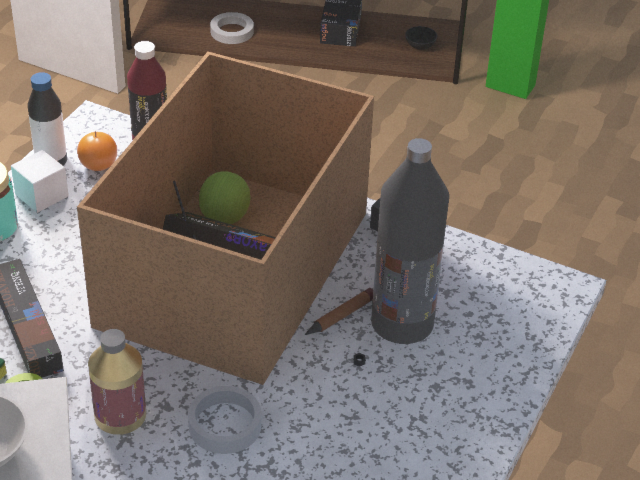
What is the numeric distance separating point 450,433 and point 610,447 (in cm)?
98.0

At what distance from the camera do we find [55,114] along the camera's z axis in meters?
2.11

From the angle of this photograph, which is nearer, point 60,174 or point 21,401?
point 21,401

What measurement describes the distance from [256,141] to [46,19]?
1.50m

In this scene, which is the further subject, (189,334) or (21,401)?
(189,334)

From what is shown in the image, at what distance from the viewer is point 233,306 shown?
177.5 cm

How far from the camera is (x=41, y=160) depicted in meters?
2.10

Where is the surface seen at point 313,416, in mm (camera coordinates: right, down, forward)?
(-8, 229, 1814)

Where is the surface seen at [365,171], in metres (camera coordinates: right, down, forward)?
(0.066, -0.100, 2.040)

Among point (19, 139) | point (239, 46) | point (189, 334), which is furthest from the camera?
point (239, 46)

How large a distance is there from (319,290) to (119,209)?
12.17 inches

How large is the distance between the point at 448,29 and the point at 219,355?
2.05 meters

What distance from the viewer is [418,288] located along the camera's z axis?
6.056 ft

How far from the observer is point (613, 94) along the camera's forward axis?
3543 mm

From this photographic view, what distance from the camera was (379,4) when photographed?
3.82 m

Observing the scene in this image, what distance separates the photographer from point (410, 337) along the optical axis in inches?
75.08

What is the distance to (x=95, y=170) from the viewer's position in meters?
2.15
